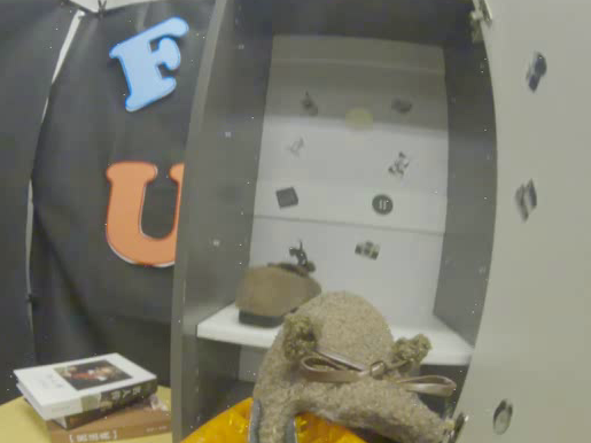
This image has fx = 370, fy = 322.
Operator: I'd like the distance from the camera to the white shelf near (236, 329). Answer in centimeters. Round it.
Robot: 44 centimeters
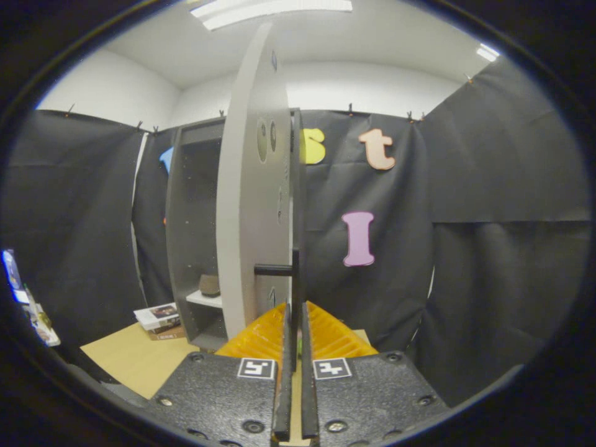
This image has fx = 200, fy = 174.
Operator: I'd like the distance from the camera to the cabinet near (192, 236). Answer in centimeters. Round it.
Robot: 63 centimeters
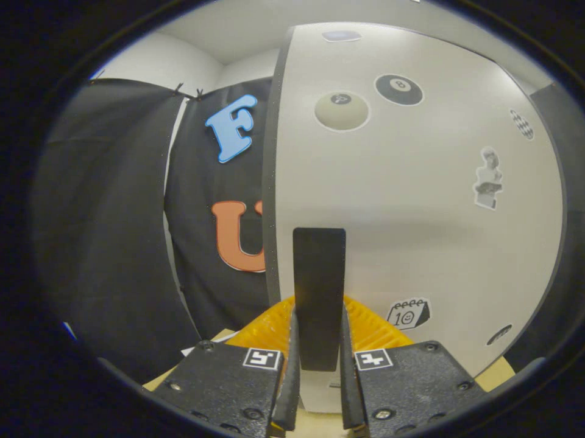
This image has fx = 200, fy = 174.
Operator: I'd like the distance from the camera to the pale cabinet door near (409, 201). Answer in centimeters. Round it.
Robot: 15 centimeters
